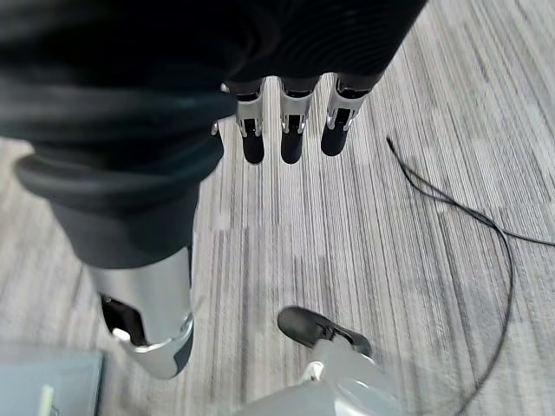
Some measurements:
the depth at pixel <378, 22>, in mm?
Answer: Maybe 71 mm.
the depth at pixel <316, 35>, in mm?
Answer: Maybe 72 mm.
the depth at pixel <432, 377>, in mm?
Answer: Maybe 521 mm.
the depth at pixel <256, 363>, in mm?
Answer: Maybe 591 mm.
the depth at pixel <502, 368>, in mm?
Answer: Maybe 499 mm.
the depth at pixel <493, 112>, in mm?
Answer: Maybe 643 mm.
